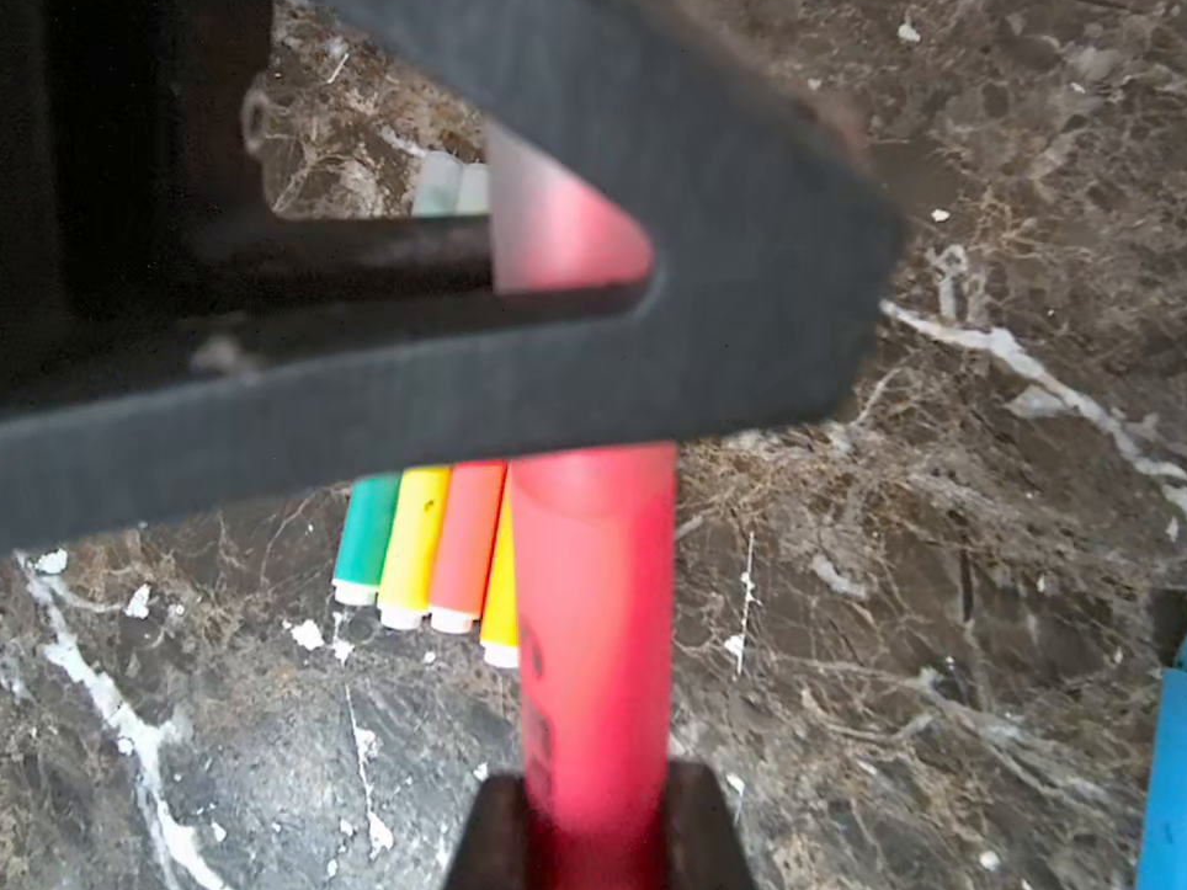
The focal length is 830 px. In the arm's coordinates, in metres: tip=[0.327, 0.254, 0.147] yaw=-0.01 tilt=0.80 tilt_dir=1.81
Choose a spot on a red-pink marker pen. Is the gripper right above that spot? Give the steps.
Red-pink marker pen: pixel (597, 612)
Going straight down, the gripper lands at: (601, 819)
Offset right in the image ≈ 0.005 m
Offset up in the image ≈ 0.021 m
Image right, in the arm's axes = (cos(yaw), sin(yaw)) = (cos(-0.01), sin(-0.01)) = (1.000, -0.010)
Image up, in the arm's axes = (-sin(yaw), cos(yaw)) = (0.010, 1.000)
Move = offset right × image right + offset up × image up = 0.005 × (1.000, -0.010) + 0.021 × (0.010, 1.000) = (0.005, 0.021) m
Target = tip + move = (0.327, 0.254) + (0.005, 0.021) = (0.332, 0.275) m
Distance to move = √(0.005² + 0.021²) = 0.022 m
Lined up (within 0.02 m)? 0.022 ≥ 0.02, so no
